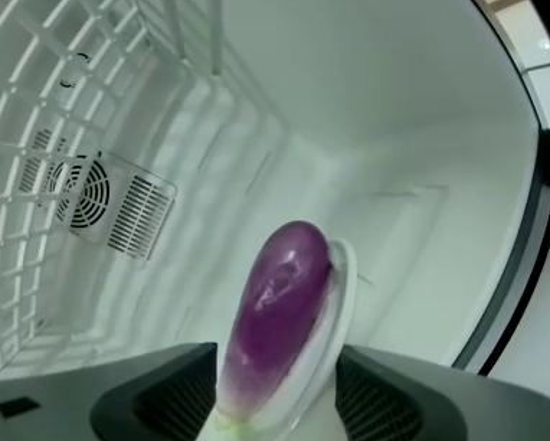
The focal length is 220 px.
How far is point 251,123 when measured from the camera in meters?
0.24

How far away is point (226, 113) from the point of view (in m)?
0.23

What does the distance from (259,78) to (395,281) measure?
0.20 m

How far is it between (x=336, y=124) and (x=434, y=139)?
9.3 cm

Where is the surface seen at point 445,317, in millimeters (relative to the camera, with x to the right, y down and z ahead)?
(77, 42, 77)

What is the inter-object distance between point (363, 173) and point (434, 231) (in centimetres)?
10.2

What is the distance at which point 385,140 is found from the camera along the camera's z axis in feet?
0.56

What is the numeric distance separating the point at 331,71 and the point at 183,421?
207 mm

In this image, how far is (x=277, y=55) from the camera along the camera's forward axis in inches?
5.65

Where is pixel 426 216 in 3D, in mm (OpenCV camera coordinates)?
(87, -4, 110)

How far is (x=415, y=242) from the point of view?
110mm

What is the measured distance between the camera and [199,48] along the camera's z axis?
6.51 inches

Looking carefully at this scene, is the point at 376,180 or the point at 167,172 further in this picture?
the point at 167,172

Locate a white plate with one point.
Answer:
(339,303)

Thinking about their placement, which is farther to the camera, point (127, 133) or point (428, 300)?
point (127, 133)

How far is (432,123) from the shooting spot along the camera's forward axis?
0.12 meters

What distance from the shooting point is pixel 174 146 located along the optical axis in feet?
0.75

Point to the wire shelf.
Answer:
(16, 167)

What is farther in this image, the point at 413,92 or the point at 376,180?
the point at 376,180
